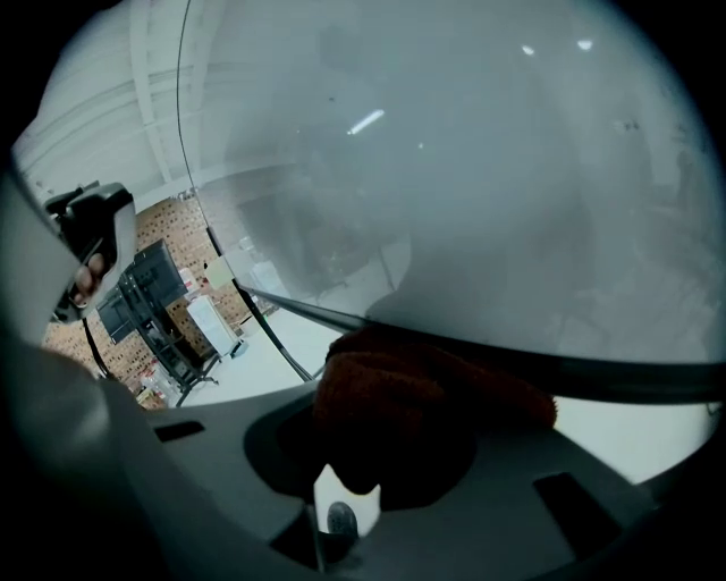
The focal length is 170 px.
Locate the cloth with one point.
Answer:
(420, 409)

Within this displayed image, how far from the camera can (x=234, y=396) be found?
4.075 ft

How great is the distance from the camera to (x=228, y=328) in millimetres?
2001

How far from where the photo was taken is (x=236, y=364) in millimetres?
1707

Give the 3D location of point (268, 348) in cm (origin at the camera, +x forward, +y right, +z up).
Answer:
(182.9, -107.0, -72.8)

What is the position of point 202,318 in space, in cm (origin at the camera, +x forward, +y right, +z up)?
(181.2, -209.6, -41.6)

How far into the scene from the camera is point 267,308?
8.933 ft

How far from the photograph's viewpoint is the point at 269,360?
1.621m

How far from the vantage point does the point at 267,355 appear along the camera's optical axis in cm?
171.6

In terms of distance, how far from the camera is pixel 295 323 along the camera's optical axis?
2.011 metres

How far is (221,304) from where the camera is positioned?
227.4 centimetres
